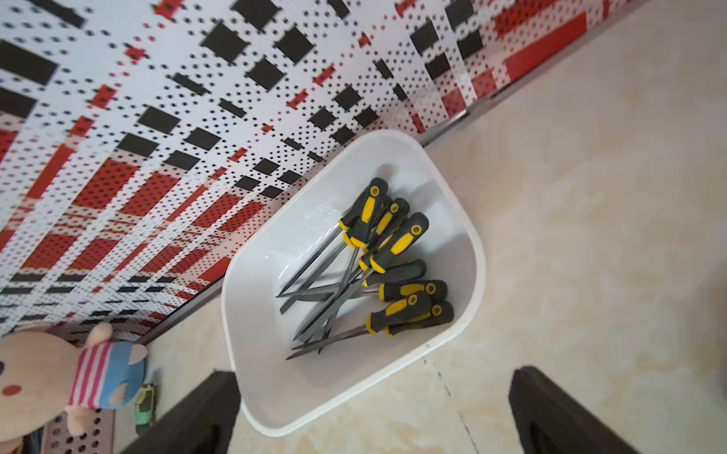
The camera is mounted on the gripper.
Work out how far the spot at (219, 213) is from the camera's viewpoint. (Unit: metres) The spot at (219, 213) sits about 0.36 metres away.
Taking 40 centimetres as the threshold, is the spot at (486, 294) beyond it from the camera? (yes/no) no
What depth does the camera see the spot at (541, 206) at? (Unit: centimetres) Close to 24 centimetres.
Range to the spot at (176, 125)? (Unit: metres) Looks like 0.24 metres.
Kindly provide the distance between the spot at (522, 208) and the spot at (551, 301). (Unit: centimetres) That's roughly 7 centimetres.
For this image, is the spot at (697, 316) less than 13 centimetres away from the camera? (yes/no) no
